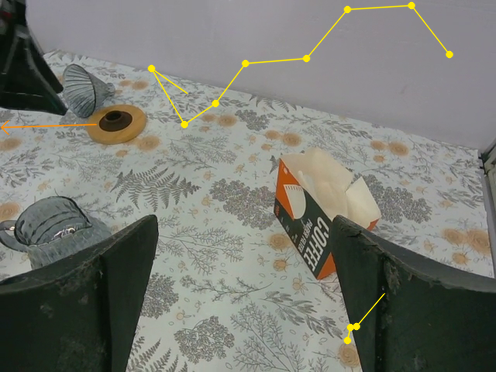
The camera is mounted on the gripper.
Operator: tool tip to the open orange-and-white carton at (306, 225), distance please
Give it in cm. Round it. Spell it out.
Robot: Twenty-seven centimetres.
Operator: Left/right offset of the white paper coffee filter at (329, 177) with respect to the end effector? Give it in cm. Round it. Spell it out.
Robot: Right: twelve centimetres.
